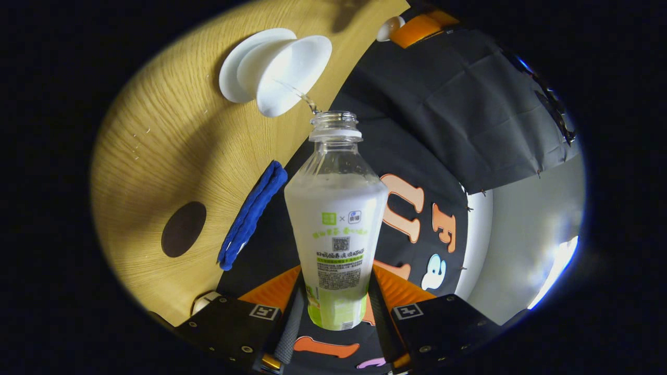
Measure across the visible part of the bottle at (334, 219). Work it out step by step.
Physical span ≈ 5.1 cm
Edges: (288, 210), (379, 228)
Span in pixels = √((379 − 288)² + (228 − 210)²) = 93 px
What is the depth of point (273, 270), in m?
0.476
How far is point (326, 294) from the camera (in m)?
0.095
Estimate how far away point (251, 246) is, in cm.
48.8
